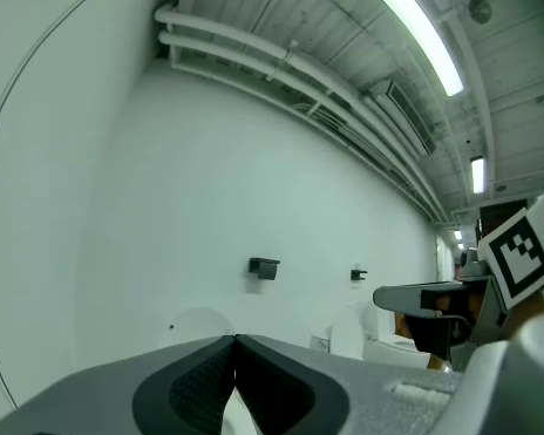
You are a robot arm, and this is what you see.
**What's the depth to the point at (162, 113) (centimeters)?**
I'd estimate 104.9 cm.

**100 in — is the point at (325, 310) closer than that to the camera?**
Yep.

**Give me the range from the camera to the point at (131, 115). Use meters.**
Looks like 0.929 m.

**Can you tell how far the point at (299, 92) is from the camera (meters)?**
Its depth is about 1.814 m.

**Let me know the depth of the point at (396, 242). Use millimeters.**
Around 2406 mm.

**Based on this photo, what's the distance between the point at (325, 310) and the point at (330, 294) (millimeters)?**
Just about 140 mm.

